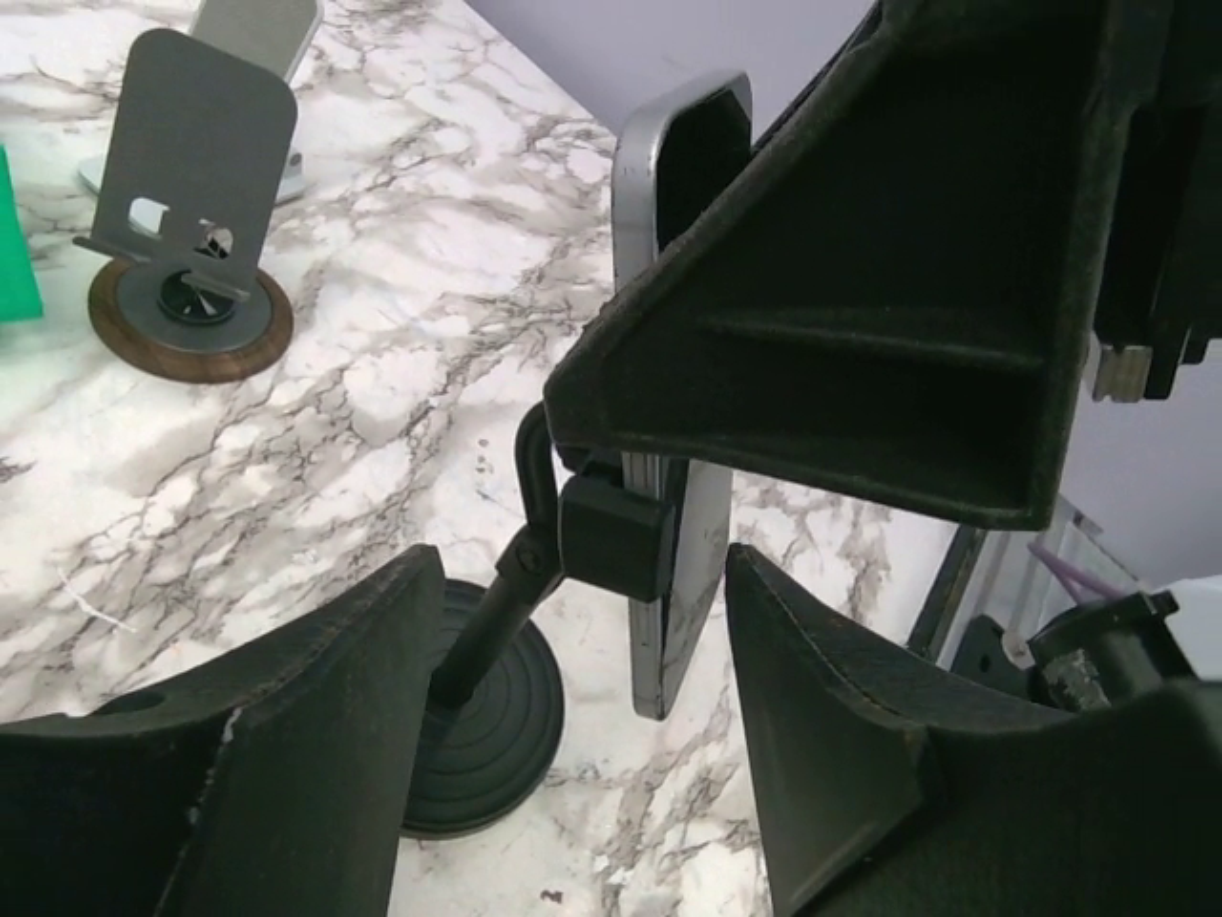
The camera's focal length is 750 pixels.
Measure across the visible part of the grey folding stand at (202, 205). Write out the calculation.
Real span ≈ 7.2 cm
Opposite edges: (98, 203), (272, 207)
Span in the image = √((272 - 98)² + (207 - 203)²) = 174 px
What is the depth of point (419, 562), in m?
0.130
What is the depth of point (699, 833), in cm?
35.3
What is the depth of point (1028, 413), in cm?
9.5
